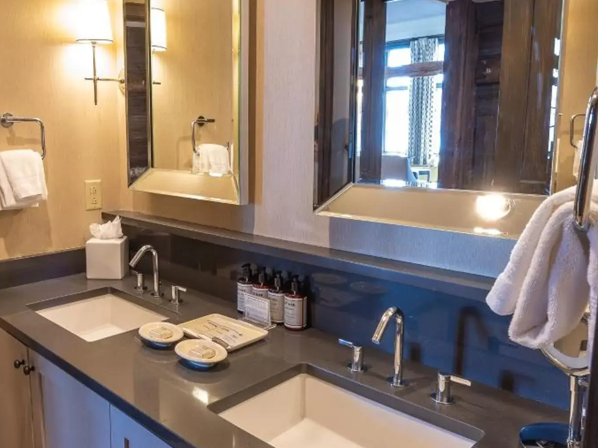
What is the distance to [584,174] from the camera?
832 mm

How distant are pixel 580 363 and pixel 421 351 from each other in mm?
378

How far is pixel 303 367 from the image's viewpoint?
4.34ft

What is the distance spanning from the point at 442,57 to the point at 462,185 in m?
0.29

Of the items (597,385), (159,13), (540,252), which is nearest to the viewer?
(597,385)

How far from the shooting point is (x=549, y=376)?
3.82 feet

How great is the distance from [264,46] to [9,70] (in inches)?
36.8

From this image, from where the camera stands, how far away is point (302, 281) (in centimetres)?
153

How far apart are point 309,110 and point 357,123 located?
0.54 feet

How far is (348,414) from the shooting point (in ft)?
4.20

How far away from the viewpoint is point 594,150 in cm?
82

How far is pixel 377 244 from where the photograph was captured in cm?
141

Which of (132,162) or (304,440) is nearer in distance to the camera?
(304,440)

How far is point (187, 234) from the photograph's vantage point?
1753 mm

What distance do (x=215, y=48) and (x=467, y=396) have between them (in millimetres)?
1187

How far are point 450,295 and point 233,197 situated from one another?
72 centimetres

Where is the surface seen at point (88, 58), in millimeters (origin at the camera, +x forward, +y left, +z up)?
(1952, 830, 648)

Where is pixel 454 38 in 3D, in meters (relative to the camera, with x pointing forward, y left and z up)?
(1.20, -0.32, 0.40)

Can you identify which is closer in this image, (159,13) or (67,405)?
(67,405)

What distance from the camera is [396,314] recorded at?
126cm

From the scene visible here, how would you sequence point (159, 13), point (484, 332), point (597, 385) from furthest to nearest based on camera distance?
1. point (159, 13)
2. point (484, 332)
3. point (597, 385)

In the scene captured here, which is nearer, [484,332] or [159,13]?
[484,332]

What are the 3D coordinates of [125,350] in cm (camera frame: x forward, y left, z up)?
(135, 46, -33)
